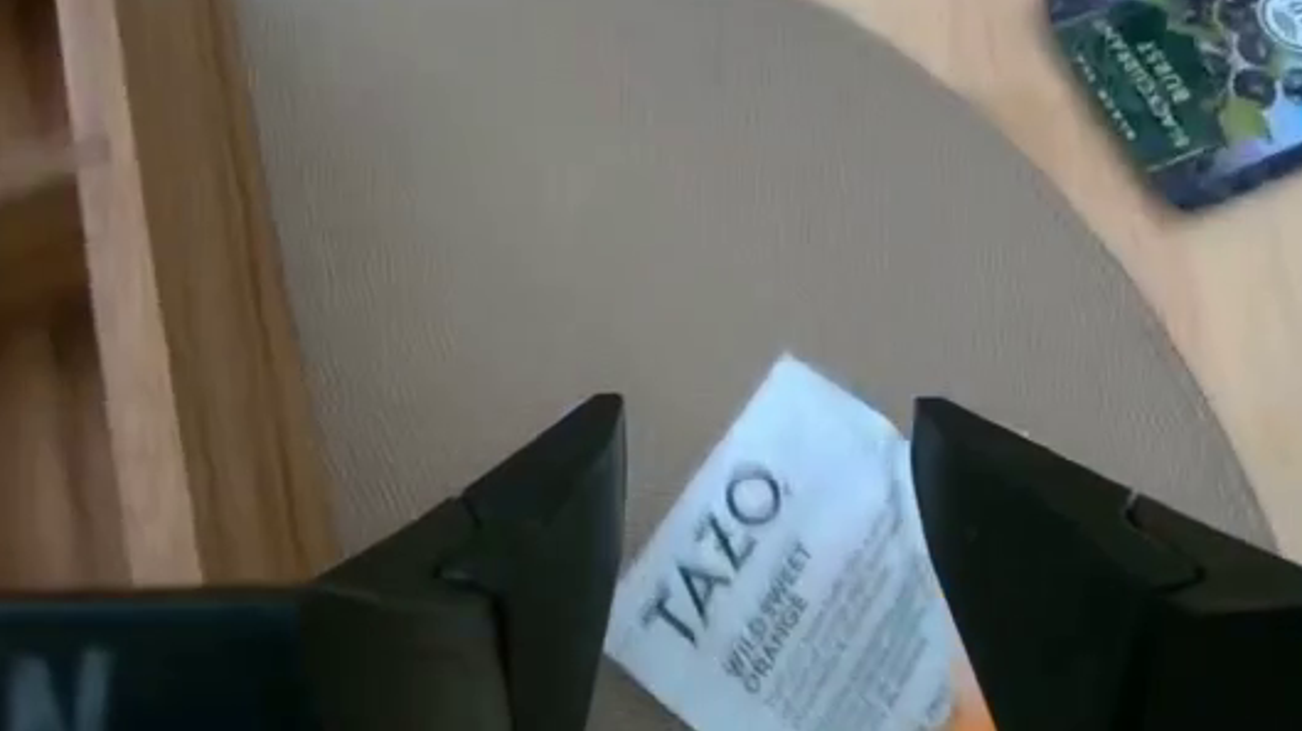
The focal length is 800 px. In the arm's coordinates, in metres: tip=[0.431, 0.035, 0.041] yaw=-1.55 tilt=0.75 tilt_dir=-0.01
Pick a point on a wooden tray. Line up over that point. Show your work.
Wooden tray: pixel (94, 129)
Spot straight below the gripper: (750, 492)
Error right in the image ~ -0.099 m
Error up in the image ~ 0.043 m
Image right, in the arm's axes = (cos(yaw), sin(yaw)) = (cos(-1.55), sin(-1.55)) = (0.021, -1.000)
Image up, in the arm's axes = (-sin(yaw), cos(yaw)) = (1.000, 0.021)
Move = error right * image right + error up * image up = -0.099 * (0.021, -1.000) + 0.043 * (1.000, 0.021) = (0.041, 0.100) m
Target = tip + move = (0.431, 0.035) + (0.041, 0.100) = (0.472, 0.135) m
Length of the move = sqrt(0.041**2 + 0.100**2) = 0.108 m
Lined up already (within 0.02 m)? 0.108 >= 0.02, so no
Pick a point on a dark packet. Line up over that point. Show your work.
Dark packet: pixel (1239, 70)
Spot straight below the gripper: (750, 492)
Error right in the image ~ 0.117 m
Error up in the image ~ 0.098 m
Image right, in the arm's axes = (cos(yaw), sin(yaw)) = (cos(-1.55), sin(-1.55)) = (0.021, -1.000)
Image up, in the arm's axes = (-sin(yaw), cos(yaw)) = (1.000, 0.021)
Move = error right * image right + error up * image up = 0.117 * (0.021, -1.000) + 0.098 * (1.000, 0.021) = (0.100, -0.115) m
Target = tip + move = (0.431, 0.035) + (0.100, -0.115) = (0.531, -0.080) m
Length of the move = sqrt(0.100**2 + (-0.115)**2) = 0.152 m
Lined up already (within 0.02 m)? 0.152 >= 0.02, so no
